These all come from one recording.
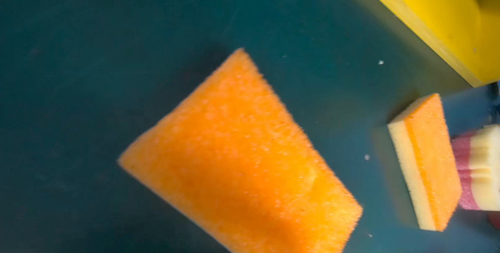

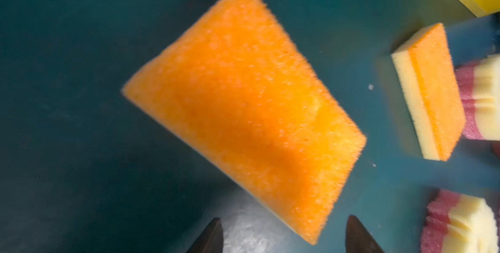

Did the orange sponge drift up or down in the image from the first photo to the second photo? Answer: up
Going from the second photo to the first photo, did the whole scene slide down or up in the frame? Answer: down
